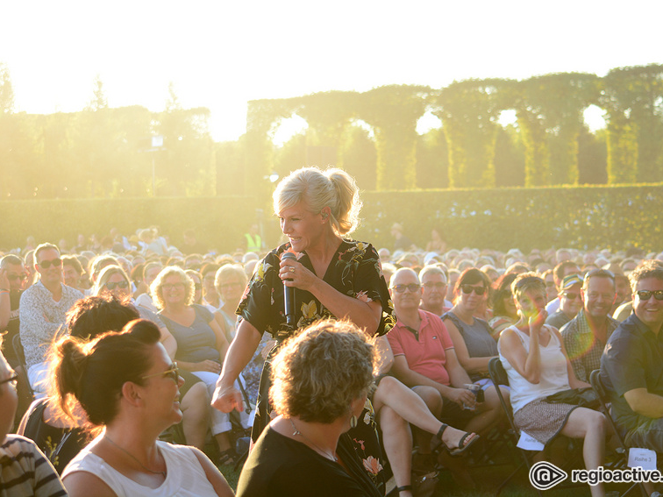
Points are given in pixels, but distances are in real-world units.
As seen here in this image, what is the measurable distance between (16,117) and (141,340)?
36.0 meters

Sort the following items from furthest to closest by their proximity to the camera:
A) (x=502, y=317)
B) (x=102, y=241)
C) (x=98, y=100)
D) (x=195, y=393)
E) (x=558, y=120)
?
(x=98, y=100) → (x=558, y=120) → (x=102, y=241) → (x=502, y=317) → (x=195, y=393)

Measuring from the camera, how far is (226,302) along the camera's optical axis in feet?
22.6

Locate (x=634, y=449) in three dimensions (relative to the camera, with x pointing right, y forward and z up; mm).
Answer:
(1921, 4416, -1273)

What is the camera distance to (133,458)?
2160mm

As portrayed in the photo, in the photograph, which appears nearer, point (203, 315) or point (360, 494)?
point (360, 494)

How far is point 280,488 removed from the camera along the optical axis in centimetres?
208

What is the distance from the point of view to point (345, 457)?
2427mm

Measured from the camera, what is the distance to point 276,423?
2212 mm

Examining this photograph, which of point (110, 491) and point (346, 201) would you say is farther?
point (346, 201)

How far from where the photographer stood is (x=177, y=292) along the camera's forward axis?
6.34 meters

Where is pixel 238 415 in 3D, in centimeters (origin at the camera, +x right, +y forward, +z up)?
(-81, 594, -144)

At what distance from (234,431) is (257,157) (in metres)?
21.6

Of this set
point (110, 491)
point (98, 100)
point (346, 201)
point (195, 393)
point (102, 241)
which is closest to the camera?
point (110, 491)

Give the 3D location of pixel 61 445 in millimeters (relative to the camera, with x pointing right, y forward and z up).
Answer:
(-1098, 2790, -803)

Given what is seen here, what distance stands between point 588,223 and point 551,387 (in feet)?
57.6

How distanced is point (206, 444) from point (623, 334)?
3540 millimetres

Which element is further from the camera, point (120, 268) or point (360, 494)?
point (120, 268)

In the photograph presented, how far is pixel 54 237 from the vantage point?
29.8 m

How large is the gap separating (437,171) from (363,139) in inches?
227

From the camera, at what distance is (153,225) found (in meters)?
28.6

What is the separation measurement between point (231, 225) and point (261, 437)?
26.2 meters

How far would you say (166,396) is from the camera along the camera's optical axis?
2199 mm
